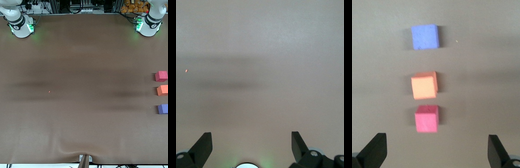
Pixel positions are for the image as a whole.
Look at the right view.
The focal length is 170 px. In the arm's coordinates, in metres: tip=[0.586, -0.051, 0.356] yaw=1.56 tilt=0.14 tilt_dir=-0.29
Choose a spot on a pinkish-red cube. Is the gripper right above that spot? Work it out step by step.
Pinkish-red cube: pixel (427, 119)
Going straight down, the gripper lands at: (449, 73)
Error right in the image ≈ -0.064 m
Error up in the image ≈ -0.124 m
Image right, in the arm's axes = (cos(yaw), sin(yaw)) = (cos(1.56), sin(1.56)) = (0.011, 1.000)
Image up, in the arm's axes = (-sin(yaw), cos(yaw)) = (-1.000, 0.011)
Move = error right × image right + error up × image up = -0.064 × (0.011, 1.000) + (-0.124) × (-1.000, 0.011) = (0.123, -0.065) m
New position = tip + move = (0.586, -0.051) + (0.123, -0.065) = (0.709, -0.116) m
Length of the move = √(0.123² + (-0.065)²) = 0.139 m
Lined up (within 0.02 m)? 0.139 ≥ 0.02, so no
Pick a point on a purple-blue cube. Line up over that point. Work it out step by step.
Purple-blue cube: pixel (425, 37)
Going straight down, the gripper lands at: (449, 73)
Error right in the image ≈ -0.057 m
Error up in the image ≈ 0.105 m
Image right, in the arm's axes = (cos(yaw), sin(yaw)) = (cos(1.56), sin(1.56)) = (0.011, 1.000)
Image up, in the arm's axes = (-sin(yaw), cos(yaw)) = (-1.000, 0.011)
Move = error right × image right + error up × image up = -0.057 × (0.011, 1.000) + 0.105 × (-1.000, 0.011) = (-0.106, -0.056) m
New position = tip + move = (0.586, -0.051) + (-0.106, -0.056) = (0.480, -0.107) m
Length of the move = √((-0.106)² + (-0.056)²) = 0.120 m
Lined up already (within 0.02 m)? 0.120 ≥ 0.02, so no
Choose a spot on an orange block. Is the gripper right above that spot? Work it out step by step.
Orange block: pixel (423, 85)
Going straight down, the gripper lands at: (449, 73)
Error right in the image ≈ -0.068 m
Error up in the image ≈ -0.020 m
Image right, in the arm's axes = (cos(yaw), sin(yaw)) = (cos(1.56), sin(1.56)) = (0.011, 1.000)
Image up, in the arm's axes = (-sin(yaw), cos(yaw)) = (-1.000, 0.011)
Move = error right × image right + error up × image up = -0.068 × (0.011, 1.000) + (-0.020) × (-1.000, 0.011) = (0.019, -0.068) m
New position = tip + move = (0.586, -0.051) + (0.019, -0.068) = (0.605, -0.119) m
Length of the move = √(0.019² + (-0.068)²) = 0.071 m
Lined up (within 0.02 m)? 0.071 ≥ 0.02, so no
